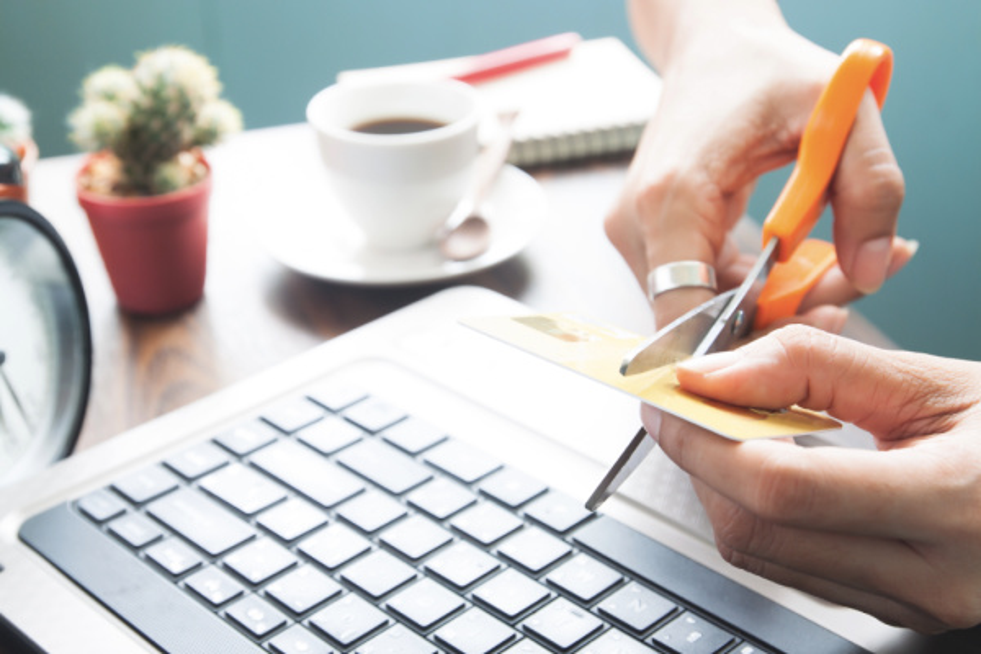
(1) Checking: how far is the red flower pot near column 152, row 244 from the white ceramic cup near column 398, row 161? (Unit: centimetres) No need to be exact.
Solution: about 9 cm
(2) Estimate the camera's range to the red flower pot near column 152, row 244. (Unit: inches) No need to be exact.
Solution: about 22 in
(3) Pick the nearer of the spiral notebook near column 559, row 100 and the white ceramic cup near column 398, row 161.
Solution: the white ceramic cup
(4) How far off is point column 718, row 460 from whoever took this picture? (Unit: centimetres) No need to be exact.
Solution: about 40 cm
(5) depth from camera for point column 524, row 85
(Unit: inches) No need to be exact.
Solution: about 29 in
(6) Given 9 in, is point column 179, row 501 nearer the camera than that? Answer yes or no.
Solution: no
